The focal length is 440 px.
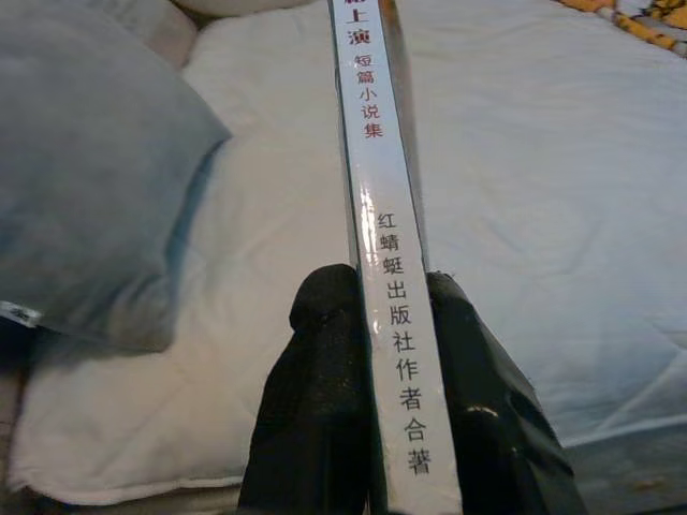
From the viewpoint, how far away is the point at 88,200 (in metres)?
0.327

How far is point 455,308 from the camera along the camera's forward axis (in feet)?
0.250

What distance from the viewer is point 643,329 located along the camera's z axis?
0.328m

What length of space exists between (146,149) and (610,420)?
448 mm

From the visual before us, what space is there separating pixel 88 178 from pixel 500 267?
1.099ft

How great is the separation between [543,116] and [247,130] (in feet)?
1.281

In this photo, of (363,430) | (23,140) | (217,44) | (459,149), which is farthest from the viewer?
(217,44)

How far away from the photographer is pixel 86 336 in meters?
0.338

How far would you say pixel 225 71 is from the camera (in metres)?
0.832

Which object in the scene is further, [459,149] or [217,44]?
[217,44]

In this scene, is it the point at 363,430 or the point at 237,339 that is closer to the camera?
the point at 363,430

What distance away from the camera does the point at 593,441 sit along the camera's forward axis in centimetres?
33.3

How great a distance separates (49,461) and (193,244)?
0.216 meters

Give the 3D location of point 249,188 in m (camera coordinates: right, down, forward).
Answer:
(-0.111, -0.083, 0.507)

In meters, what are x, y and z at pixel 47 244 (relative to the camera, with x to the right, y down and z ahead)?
(-0.205, -0.011, 0.302)

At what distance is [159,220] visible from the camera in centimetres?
38.9

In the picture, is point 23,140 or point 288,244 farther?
point 288,244

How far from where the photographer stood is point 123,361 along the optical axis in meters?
0.358

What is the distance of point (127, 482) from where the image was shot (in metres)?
0.326

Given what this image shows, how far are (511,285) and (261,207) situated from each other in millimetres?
269

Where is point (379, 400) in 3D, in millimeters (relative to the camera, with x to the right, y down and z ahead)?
(5, 20, 62)

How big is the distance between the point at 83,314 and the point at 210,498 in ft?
0.566

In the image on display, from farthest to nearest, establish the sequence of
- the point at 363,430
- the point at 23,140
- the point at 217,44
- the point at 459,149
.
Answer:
1. the point at 217,44
2. the point at 459,149
3. the point at 23,140
4. the point at 363,430
